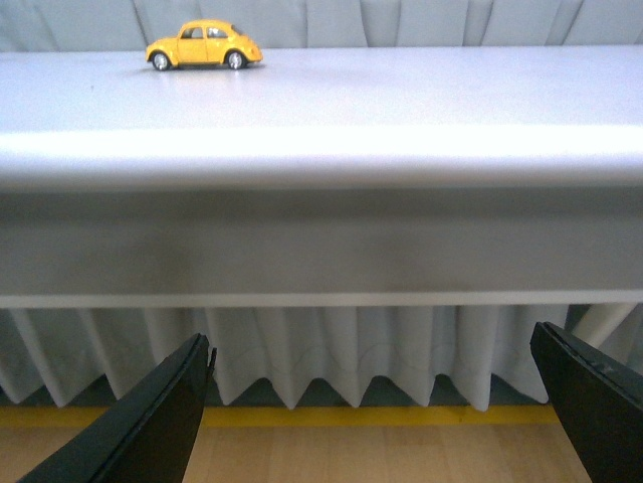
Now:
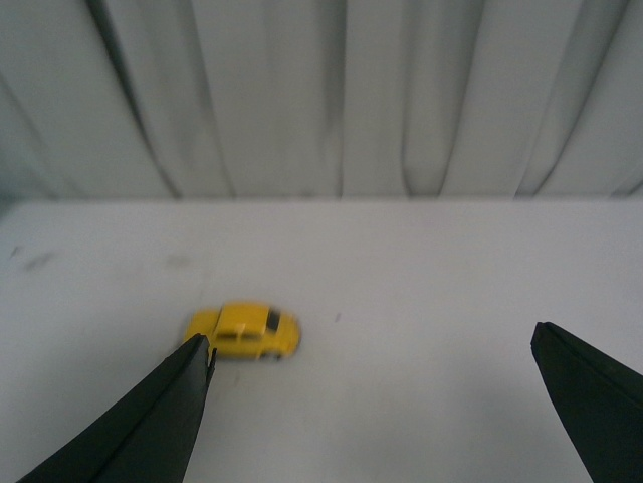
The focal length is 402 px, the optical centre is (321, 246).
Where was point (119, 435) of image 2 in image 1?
on the gripper
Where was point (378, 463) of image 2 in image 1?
out of view
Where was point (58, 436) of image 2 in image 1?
out of view
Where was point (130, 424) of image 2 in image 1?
on the gripper
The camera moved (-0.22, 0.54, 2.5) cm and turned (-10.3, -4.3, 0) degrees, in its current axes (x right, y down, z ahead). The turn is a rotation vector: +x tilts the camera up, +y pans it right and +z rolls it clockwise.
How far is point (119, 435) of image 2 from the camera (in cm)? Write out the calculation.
Match in image 1: it moves with the camera, so can't triangulate
Depth: about 6.6 cm
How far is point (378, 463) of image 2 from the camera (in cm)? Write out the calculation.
Match in image 1: out of view, so can't triangulate
Depth: about 29.7 cm
